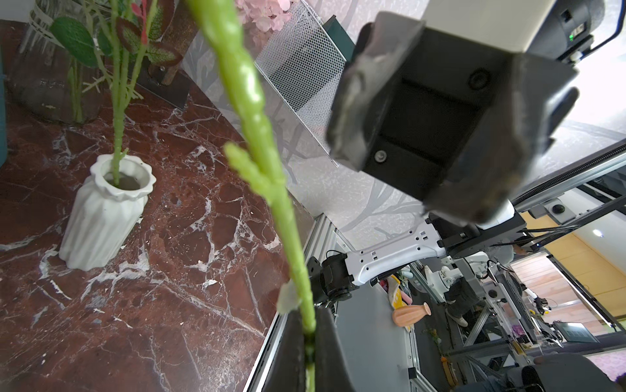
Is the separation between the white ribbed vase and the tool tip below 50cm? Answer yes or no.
Yes.
